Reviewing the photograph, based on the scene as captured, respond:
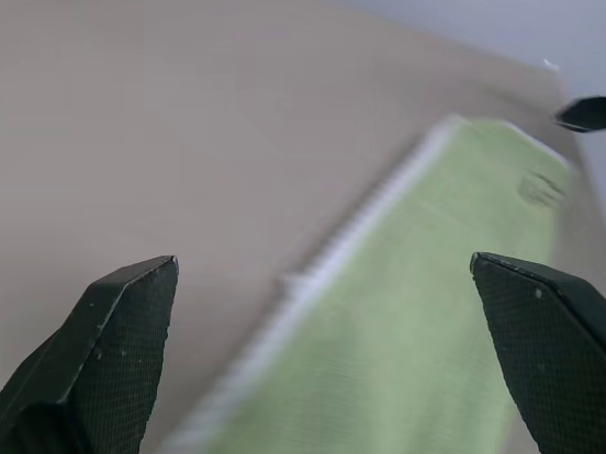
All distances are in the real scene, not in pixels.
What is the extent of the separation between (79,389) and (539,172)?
404 mm

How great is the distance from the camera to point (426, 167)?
342mm

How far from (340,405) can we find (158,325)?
0.13 meters

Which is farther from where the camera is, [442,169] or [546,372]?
[442,169]

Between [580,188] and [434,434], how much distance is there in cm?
29.2

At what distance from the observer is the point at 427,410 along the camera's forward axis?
0.20 m

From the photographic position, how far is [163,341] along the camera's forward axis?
92 mm

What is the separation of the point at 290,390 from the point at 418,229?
0.481 ft

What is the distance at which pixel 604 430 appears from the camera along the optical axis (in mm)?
62

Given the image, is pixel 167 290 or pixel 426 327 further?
pixel 426 327

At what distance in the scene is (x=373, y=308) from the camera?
0.776ft

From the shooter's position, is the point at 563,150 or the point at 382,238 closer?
the point at 382,238

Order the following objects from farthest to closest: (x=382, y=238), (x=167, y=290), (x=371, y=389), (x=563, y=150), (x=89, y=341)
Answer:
(x=563, y=150) > (x=382, y=238) > (x=371, y=389) > (x=167, y=290) > (x=89, y=341)

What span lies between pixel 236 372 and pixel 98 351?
0.454 ft

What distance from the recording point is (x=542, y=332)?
0.251 feet

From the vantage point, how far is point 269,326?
8.44 inches

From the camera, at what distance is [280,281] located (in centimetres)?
23.7

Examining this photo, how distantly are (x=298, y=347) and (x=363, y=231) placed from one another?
0.10m

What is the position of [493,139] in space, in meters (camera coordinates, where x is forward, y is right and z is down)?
(0.385, 0.166, -0.076)

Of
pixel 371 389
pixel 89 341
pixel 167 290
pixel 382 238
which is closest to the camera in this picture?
pixel 89 341

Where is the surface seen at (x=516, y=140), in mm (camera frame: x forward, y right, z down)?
(395, 191, -77)

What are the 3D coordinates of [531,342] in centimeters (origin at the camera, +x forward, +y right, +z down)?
(8.0, 4.2, 2.1)

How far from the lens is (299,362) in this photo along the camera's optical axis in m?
0.20
